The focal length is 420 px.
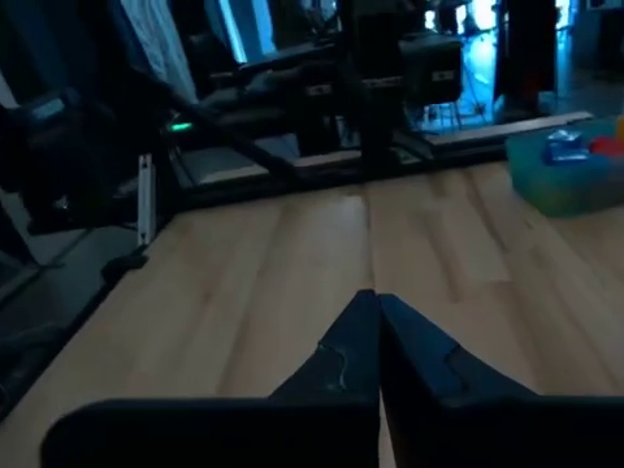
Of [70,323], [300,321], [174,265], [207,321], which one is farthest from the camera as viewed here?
[174,265]

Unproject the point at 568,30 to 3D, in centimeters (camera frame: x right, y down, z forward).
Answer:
(225.1, -178.6, 355.4)

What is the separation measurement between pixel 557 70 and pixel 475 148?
3.347 metres

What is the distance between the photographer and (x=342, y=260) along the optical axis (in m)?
0.496

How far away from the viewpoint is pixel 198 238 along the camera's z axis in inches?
25.07

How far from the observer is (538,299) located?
36.6 cm

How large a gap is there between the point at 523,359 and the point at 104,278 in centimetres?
51.7

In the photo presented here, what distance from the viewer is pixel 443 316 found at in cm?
37.5

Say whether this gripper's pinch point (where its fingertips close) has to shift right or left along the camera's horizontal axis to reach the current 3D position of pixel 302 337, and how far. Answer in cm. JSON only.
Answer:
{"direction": "left", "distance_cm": 2.6}

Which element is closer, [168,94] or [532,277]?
[532,277]

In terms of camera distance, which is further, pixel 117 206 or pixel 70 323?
pixel 117 206

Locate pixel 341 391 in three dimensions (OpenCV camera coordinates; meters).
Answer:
(0.004, 0.022, 0.059)

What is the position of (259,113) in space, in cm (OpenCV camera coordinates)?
(-13.1, -30.3, 108.1)

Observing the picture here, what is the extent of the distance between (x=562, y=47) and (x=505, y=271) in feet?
13.723

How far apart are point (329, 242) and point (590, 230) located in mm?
298

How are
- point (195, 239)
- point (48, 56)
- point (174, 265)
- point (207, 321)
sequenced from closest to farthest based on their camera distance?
point (207, 321) → point (174, 265) → point (195, 239) → point (48, 56)

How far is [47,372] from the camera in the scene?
0.434 m

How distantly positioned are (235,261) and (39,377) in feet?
0.766

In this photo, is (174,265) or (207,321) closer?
(207,321)

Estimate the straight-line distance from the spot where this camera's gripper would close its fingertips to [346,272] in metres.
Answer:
0.365

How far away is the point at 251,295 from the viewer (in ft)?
1.556

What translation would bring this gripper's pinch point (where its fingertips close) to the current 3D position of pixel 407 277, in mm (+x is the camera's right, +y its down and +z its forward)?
(83, 27, 332)

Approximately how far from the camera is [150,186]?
0.684 meters

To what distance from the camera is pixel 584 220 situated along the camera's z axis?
45.9 cm

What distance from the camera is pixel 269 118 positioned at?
41.94 inches

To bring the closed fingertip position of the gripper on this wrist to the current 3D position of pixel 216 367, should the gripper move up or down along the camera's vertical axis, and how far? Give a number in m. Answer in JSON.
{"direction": "down", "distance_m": 0.100}

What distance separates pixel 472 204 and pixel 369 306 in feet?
1.630
